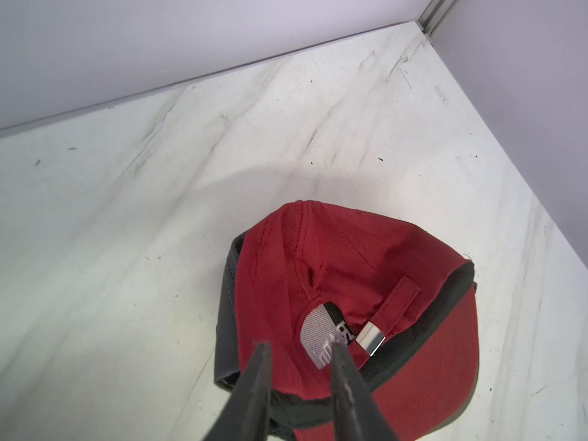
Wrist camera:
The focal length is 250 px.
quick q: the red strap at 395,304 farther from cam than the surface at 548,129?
No
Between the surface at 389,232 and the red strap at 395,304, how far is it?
Approx. 5.8 cm
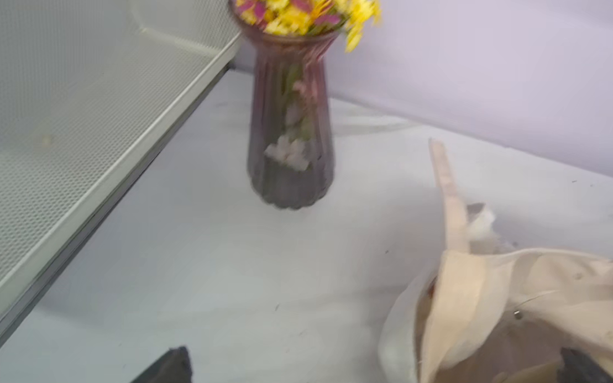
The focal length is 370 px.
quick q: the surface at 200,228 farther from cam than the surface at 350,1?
Yes
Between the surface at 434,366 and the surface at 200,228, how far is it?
Approx. 27.8 cm
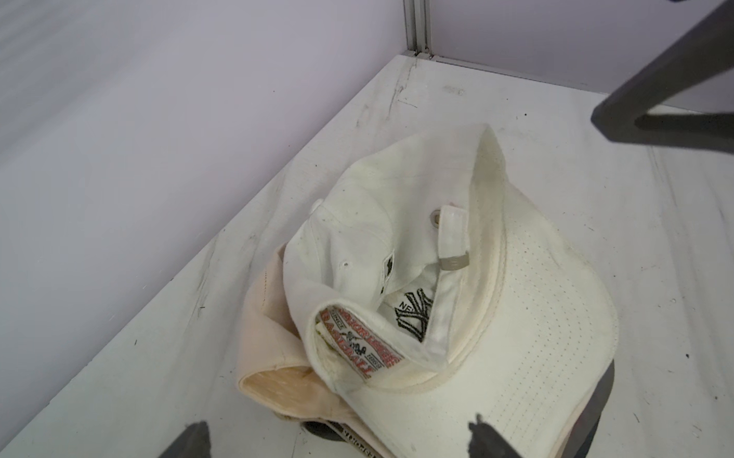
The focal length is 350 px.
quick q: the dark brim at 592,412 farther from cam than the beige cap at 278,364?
Yes
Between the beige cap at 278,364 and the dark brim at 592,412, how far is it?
Approx. 22.8 cm
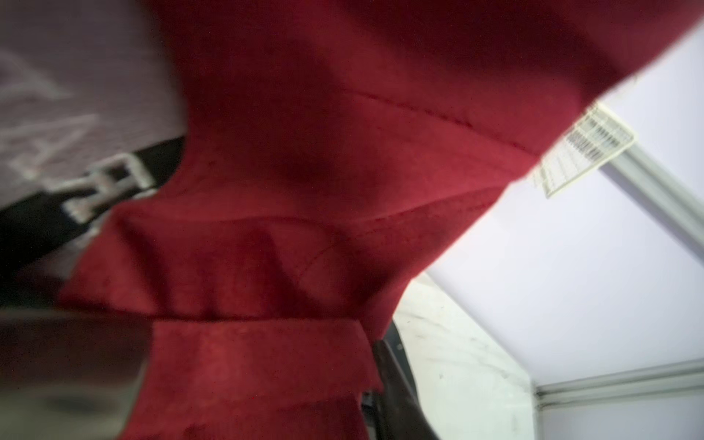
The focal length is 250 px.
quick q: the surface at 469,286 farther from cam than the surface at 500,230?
Yes
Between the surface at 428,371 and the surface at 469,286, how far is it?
Approx. 21.3 cm
